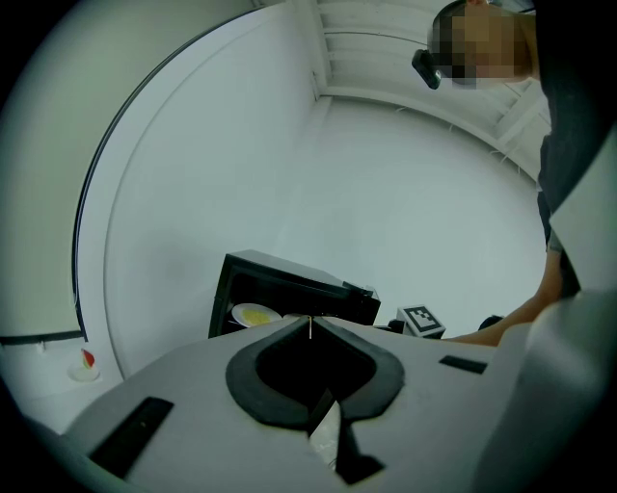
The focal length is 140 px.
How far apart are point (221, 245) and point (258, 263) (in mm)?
506

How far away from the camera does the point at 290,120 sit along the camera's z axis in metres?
0.930

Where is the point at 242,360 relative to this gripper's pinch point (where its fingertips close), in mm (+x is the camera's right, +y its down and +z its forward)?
(-39, 0, -57)

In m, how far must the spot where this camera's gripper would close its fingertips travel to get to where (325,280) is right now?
0.302

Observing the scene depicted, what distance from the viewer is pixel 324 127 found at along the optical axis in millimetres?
1163

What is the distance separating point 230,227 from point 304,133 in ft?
3.598

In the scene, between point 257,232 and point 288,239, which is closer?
point 257,232

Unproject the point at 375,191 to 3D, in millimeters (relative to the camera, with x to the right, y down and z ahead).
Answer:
(512, -422, 1027)

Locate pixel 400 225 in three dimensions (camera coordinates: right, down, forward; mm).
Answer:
(677, -147, 969)

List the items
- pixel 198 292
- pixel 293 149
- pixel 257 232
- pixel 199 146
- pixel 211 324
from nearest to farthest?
pixel 211 324 → pixel 199 146 → pixel 198 292 → pixel 257 232 → pixel 293 149

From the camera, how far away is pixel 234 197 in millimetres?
709

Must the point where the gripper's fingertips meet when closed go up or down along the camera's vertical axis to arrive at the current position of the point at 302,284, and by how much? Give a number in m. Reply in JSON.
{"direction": "down", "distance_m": 0.044}

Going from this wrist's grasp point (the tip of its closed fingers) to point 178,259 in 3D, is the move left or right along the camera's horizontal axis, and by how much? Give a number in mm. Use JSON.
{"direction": "left", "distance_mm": 560}

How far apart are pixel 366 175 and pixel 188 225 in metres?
1.209

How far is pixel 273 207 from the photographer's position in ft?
3.491

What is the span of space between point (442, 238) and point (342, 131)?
1.255 m

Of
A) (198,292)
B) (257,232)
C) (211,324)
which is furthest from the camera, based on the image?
(257,232)

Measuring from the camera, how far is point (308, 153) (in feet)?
3.761

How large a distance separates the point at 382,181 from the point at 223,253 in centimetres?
121.7

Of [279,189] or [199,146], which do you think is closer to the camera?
[199,146]

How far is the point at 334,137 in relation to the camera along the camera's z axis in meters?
1.135

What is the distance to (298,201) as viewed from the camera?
3.708 ft

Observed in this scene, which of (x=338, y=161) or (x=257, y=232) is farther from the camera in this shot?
(x=338, y=161)

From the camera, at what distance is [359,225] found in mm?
1028

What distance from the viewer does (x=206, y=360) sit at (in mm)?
48

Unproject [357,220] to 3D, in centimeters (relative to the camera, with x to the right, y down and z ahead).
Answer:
(35.5, -19.0, 103.4)

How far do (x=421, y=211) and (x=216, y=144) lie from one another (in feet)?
4.485
